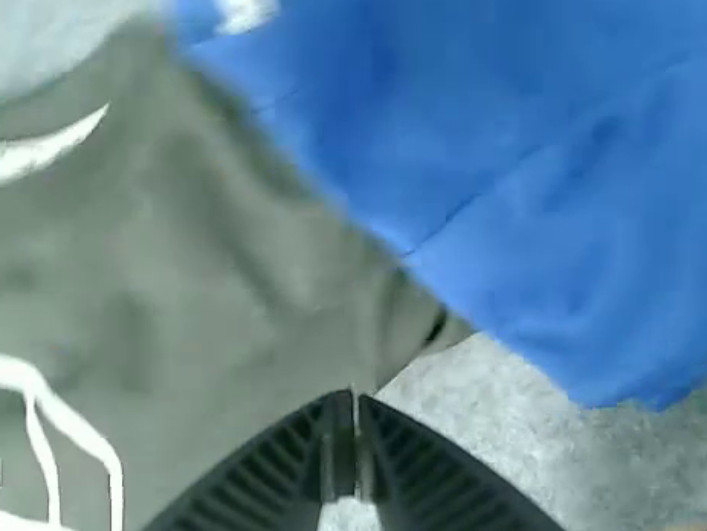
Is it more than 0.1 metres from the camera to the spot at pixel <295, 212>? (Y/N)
Y
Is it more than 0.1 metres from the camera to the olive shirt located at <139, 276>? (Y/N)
Y
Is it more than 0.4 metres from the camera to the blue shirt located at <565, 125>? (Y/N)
N
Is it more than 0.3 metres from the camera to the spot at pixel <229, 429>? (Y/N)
N
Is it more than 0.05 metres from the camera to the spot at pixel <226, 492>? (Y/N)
Y
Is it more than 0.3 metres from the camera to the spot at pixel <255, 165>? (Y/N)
N
